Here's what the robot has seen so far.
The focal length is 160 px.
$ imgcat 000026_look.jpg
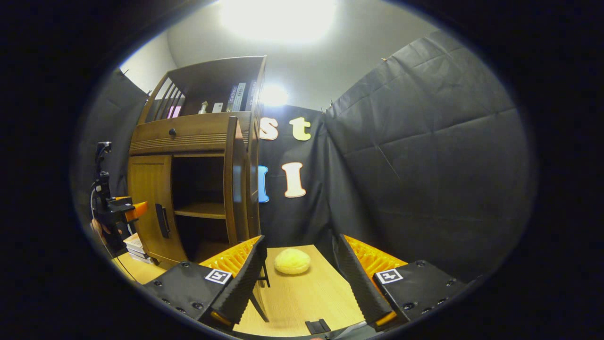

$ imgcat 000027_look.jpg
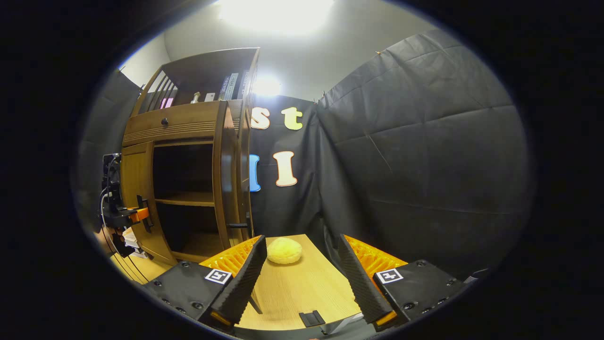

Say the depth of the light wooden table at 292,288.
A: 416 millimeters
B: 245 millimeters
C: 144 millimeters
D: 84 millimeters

A

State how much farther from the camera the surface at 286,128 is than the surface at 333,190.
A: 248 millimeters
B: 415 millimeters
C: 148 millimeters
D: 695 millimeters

A

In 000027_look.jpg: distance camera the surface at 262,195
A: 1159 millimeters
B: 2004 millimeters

A

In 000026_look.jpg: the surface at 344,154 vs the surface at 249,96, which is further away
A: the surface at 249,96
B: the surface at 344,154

B

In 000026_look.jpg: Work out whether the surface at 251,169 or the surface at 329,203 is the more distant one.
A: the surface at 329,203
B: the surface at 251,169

A

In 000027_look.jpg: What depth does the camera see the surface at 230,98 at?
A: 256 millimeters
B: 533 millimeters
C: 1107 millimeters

B

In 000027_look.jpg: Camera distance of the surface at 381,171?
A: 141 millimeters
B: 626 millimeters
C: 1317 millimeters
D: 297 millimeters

B

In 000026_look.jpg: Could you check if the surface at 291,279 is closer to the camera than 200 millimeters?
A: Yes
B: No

B

